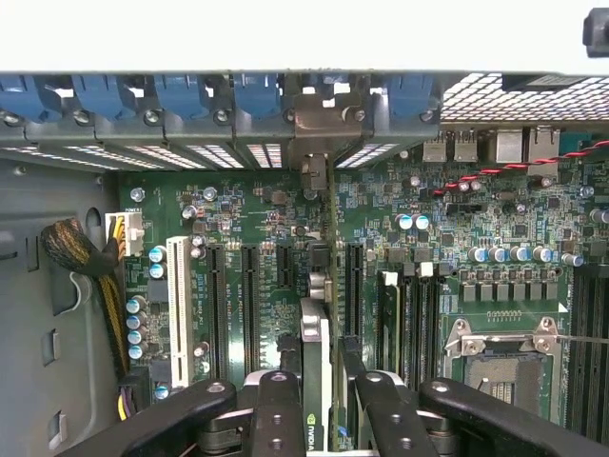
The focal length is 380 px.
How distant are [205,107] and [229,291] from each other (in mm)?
140

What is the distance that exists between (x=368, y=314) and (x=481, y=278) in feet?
0.239

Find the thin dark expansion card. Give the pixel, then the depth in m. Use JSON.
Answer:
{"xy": [314, 381], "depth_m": 0.154}

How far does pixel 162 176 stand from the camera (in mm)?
216

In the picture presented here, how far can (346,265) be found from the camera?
0.221m

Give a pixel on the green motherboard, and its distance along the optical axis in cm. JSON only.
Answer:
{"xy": [457, 228], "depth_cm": 22.6}

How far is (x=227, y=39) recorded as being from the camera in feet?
0.225

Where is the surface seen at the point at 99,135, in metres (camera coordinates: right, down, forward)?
(-0.060, -0.028, 0.109)

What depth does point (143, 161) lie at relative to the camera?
6.55 inches

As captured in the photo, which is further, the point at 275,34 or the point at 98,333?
the point at 98,333

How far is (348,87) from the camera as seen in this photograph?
0.107m

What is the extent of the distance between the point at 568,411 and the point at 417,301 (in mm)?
126

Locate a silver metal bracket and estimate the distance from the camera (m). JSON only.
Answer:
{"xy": [314, 124], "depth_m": 0.107}

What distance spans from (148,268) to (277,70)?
6.99 inches

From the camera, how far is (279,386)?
0.101 meters

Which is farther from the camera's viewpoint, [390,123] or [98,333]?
[98,333]

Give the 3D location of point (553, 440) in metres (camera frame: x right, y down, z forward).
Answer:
(0.051, 0.042, 0.076)

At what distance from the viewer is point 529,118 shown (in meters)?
0.181

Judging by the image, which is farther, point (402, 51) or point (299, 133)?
point (299, 133)

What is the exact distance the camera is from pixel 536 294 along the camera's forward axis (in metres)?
0.223
